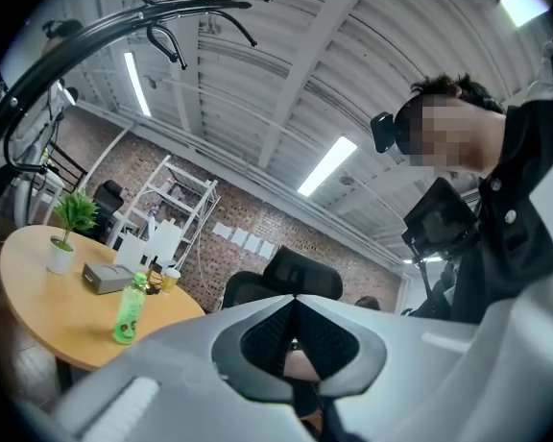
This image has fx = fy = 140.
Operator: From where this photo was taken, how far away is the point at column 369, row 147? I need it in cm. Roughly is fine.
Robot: 158
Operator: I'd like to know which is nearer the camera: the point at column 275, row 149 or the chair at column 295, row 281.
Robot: chair at column 295, row 281
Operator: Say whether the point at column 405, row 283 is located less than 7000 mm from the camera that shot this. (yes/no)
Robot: Yes.
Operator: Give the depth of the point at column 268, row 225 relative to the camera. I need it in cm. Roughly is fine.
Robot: 283
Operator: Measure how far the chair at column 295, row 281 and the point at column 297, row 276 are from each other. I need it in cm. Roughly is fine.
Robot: 2
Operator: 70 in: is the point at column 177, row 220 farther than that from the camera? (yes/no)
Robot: Yes.
